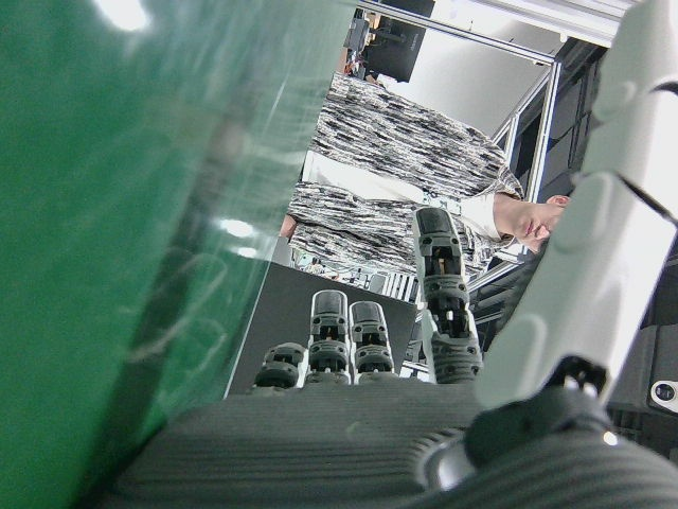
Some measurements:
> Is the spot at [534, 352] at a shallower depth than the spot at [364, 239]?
yes
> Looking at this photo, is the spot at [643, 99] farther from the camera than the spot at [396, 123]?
no
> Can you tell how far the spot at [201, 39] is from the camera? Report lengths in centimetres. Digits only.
7
